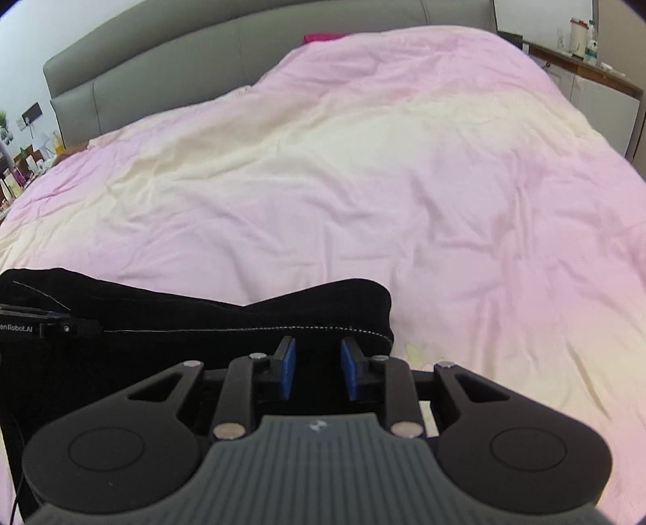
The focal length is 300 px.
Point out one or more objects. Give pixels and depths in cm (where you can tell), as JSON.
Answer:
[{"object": "grey upholstered headboard", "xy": [202, 61], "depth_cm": 78.3}, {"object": "wooden side shelf", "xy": [583, 67]}, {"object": "bed", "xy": [404, 201], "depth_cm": 33.3}, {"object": "pants", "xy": [202, 314]}]

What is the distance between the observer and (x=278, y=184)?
1.298ft

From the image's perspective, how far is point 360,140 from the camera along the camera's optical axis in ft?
1.401

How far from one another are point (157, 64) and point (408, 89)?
0.893 metres

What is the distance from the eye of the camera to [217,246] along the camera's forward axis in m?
0.347

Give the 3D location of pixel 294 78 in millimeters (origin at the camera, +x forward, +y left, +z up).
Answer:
(494, 54, 369)

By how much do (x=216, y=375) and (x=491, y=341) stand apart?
21.9cm

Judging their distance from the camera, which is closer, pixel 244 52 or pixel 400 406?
pixel 400 406

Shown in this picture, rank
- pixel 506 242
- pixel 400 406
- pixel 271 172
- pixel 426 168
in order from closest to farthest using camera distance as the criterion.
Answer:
pixel 400 406
pixel 506 242
pixel 426 168
pixel 271 172

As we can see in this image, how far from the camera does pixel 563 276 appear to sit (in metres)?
0.245

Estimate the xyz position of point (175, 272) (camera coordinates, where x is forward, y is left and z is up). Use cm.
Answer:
(33.0, 17.5, -0.2)

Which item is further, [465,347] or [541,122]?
[541,122]

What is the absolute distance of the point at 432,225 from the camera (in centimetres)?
29.9

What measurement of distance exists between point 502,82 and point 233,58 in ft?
2.660

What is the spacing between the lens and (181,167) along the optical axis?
0.456 m

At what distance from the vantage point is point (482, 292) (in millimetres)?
241

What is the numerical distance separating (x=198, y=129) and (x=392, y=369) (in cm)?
52.1

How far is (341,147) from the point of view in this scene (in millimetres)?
422
